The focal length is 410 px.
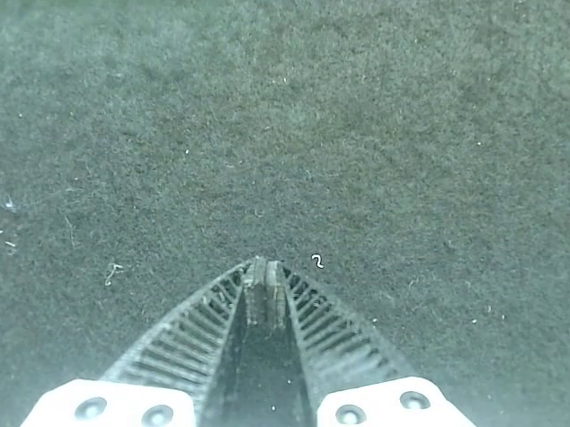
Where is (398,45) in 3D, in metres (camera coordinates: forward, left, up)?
(0.163, -0.045, 0.067)

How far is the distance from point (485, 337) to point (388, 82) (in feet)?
0.332

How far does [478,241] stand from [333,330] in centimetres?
7.8

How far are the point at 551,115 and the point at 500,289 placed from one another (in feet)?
0.223

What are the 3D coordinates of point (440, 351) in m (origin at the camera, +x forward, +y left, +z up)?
(0.147, -0.055, -0.049)

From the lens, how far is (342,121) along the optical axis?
0.530 ft

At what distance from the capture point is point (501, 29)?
0.159 meters

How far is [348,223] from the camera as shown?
156mm

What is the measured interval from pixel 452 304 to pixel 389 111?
2.98 inches

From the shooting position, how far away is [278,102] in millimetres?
166

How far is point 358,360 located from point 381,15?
13.7 centimetres

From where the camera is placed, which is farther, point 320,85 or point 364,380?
point 320,85

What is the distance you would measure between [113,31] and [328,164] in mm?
113

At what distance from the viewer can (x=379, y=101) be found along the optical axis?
0.161 m

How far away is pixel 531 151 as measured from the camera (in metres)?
0.152

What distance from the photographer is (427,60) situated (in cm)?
16.1

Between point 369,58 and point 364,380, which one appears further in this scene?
point 369,58

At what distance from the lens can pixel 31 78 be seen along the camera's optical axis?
7.10 inches

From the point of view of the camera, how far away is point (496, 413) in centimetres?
14.3

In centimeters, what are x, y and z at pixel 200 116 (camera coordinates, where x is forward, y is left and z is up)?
(16.8, 3.5, 4.0)

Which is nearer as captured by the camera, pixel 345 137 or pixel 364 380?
pixel 364 380
